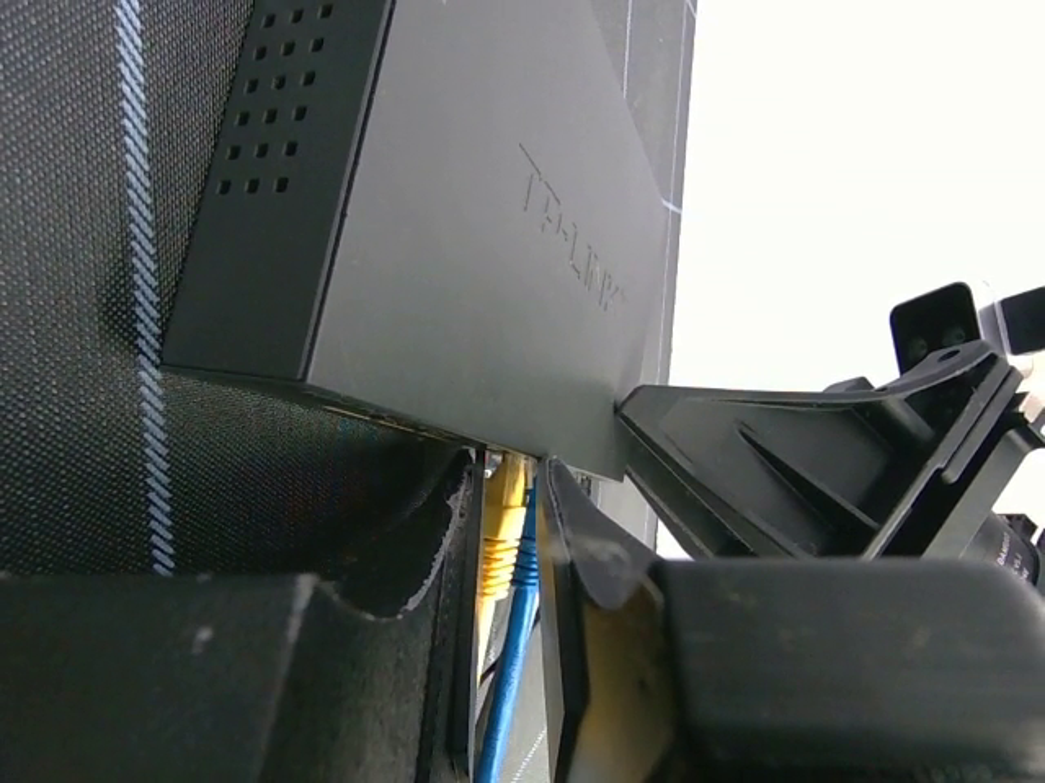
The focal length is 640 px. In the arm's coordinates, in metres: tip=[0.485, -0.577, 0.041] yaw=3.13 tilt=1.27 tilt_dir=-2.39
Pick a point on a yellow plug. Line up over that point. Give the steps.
Yellow plug: at (506, 526)
Spot straight below the gripper: (444, 465)
Error right in the picture ≈ -0.006 m, ignoring height (the point only appears right of the landing spot because of the viewpoint)
Error up in the picture ≈ -0.011 m
Picture right, in the arm's axes = (cos(yaw), sin(yaw)) = (cos(3.13), sin(3.13)) = (-1.000, 0.012)
Picture up, in the arm's axes = (-sin(yaw), cos(yaw)) = (-0.012, -1.000)
Move = error right × picture right + error up × picture up = -0.006 × (-1.000, 0.012) + (-0.011) × (-0.012, -1.000) = (0.006, 0.011) m
Target = tip + move = (0.485, -0.577) + (0.006, 0.011) = (0.491, -0.566) m
Distance to move = √(0.006² + 0.011²) = 0.013 m
Lined up before moving (within 0.02 m)? 0.013 < 0.02, so yes
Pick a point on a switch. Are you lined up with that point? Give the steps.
Switch: at (474, 245)
Spot straight below the gripper: (444, 465)
Error right in the picture ≈ -0.039 m, ignoring height (the point only appears right of the landing spot because of the viewpoint)
Error up in the picture ≈ 0.049 m
Picture right, in the arm's axes = (cos(yaw), sin(yaw)) = (cos(3.13), sin(3.13)) = (-1.000, 0.012)
Picture up, in the arm's axes = (-sin(yaw), cos(yaw)) = (-0.012, -1.000)
Move = error right × picture right + error up × picture up = -0.039 × (-1.000, 0.012) + 0.049 × (-0.012, -1.000) = (0.038, -0.049) m
Target = tip + move = (0.485, -0.577) + (0.038, -0.049) = (0.523, -0.626) m
Distance to move = √(0.038² + (-0.049)²) = 0.062 m
Lined up (within 0.02 m)? 0.062 ≥ 0.02, so no
